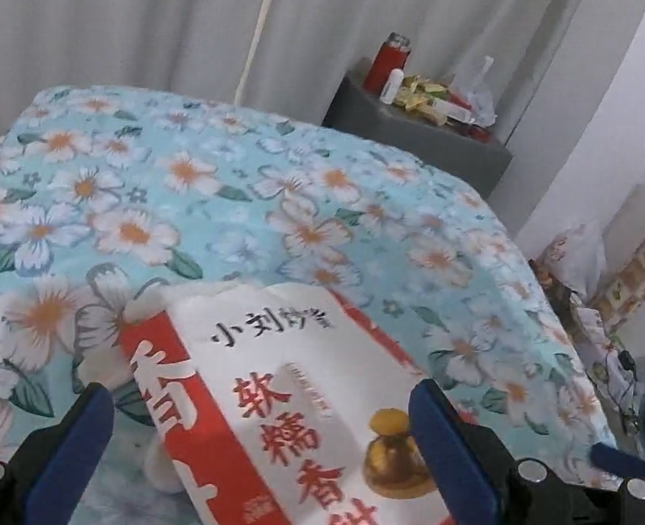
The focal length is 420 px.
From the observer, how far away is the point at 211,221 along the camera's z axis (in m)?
0.330

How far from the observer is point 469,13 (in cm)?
123.6

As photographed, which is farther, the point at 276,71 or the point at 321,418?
the point at 276,71

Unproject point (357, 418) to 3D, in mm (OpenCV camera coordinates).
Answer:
(17, 70, 183)

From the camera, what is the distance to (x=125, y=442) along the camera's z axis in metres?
0.179

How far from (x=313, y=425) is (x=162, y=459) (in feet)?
0.259

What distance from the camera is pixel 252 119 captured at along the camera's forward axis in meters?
0.507

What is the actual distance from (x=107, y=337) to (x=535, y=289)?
1.563 ft

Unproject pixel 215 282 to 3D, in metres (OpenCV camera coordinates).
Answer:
(-0.072, 0.013, 0.278)

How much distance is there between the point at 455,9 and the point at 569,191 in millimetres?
753

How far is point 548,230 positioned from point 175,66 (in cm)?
140.7

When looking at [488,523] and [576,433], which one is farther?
[576,433]

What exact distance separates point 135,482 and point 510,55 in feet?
5.641

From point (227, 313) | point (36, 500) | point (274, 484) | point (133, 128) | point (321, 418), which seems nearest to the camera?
point (36, 500)

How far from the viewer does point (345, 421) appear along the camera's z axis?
18.0cm

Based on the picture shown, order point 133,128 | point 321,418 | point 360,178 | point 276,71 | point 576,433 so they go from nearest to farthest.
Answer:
point 321,418
point 576,433
point 133,128
point 360,178
point 276,71

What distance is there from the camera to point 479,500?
0.237ft

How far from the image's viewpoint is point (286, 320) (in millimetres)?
222

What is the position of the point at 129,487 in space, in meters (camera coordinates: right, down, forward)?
(-0.088, 0.107, 0.163)

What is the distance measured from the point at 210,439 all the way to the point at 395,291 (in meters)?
0.224

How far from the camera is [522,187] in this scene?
142.1 cm

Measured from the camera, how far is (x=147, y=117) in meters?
0.422

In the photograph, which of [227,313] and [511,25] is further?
[511,25]
